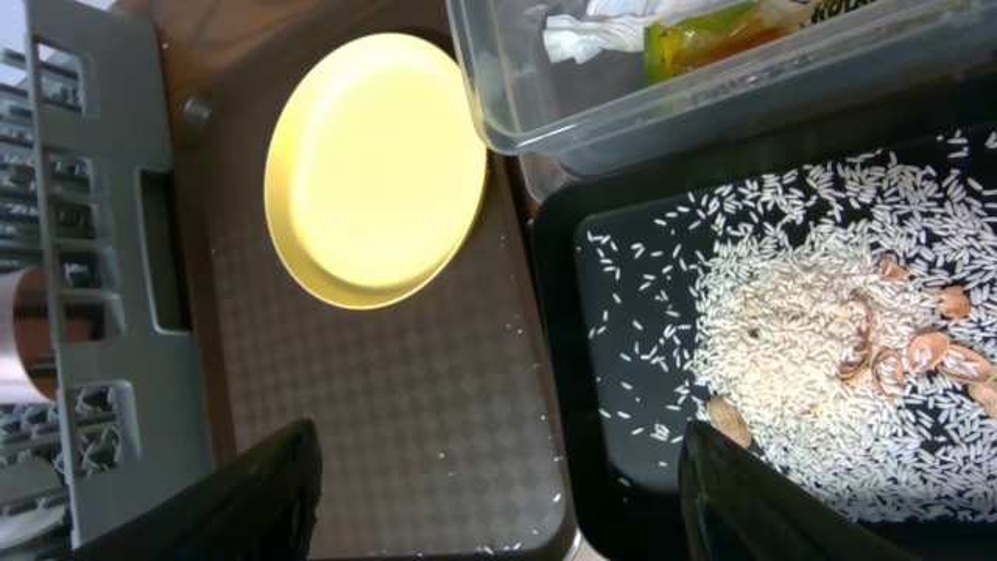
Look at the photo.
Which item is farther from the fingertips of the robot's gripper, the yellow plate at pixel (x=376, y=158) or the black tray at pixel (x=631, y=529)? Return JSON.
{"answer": "yellow plate"}
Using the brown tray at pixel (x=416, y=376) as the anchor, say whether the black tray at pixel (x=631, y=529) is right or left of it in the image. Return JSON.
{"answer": "right"}
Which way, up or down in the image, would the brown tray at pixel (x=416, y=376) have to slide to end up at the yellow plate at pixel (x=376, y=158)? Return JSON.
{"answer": "up"}
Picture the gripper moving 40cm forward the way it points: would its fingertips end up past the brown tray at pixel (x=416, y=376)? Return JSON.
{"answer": true}
